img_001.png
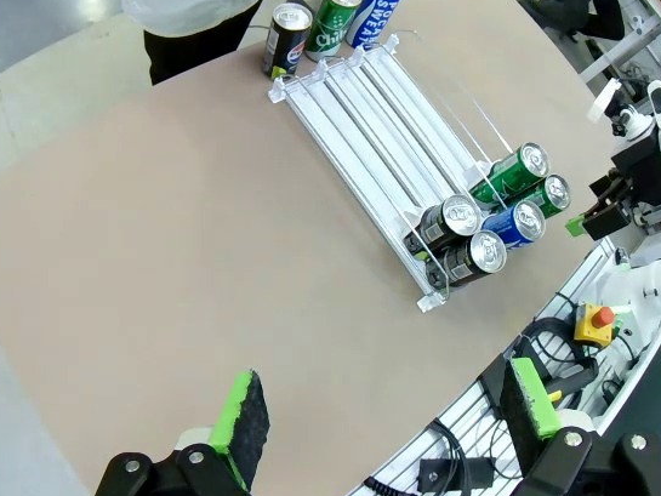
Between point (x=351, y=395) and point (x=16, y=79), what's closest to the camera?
It's point (x=351, y=395).
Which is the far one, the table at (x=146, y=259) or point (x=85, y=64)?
Point (x=85, y=64), I'd say.
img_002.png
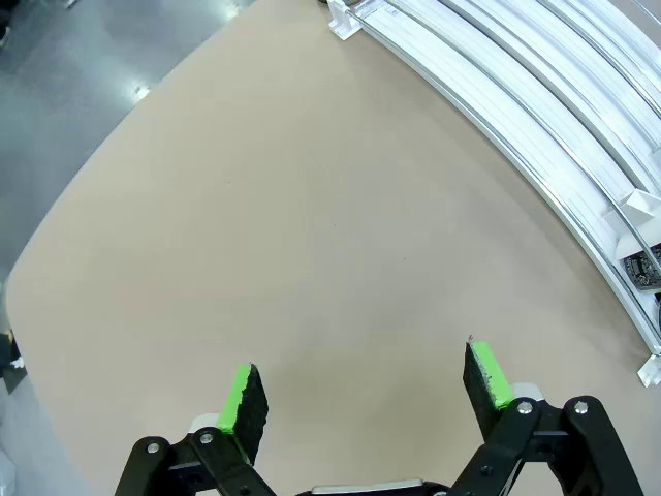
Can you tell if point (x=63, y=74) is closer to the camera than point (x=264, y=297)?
No
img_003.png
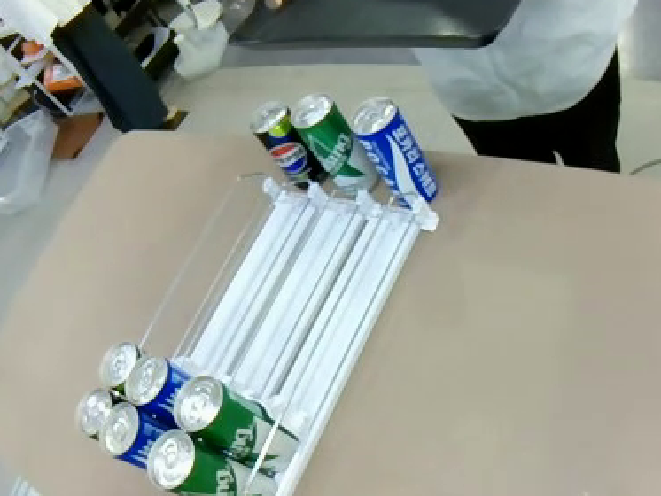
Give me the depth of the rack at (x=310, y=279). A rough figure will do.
It's 29 inches away.
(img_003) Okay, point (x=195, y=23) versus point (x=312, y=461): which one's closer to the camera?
Point (x=312, y=461) is nearer.
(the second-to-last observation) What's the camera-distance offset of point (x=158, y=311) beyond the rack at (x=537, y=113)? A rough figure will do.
Close to 2 inches.
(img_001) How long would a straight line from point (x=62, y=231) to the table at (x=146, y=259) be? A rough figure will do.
Roughly 5 inches in a straight line.
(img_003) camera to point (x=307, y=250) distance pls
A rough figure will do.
Roughly 30 inches from the viewpoint.
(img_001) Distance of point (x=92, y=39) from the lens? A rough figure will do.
It's roughly 58 inches from the lens.
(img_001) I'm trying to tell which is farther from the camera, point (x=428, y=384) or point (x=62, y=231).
It's point (x=428, y=384).
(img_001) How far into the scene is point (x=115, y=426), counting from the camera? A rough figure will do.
About 17 inches from the camera.
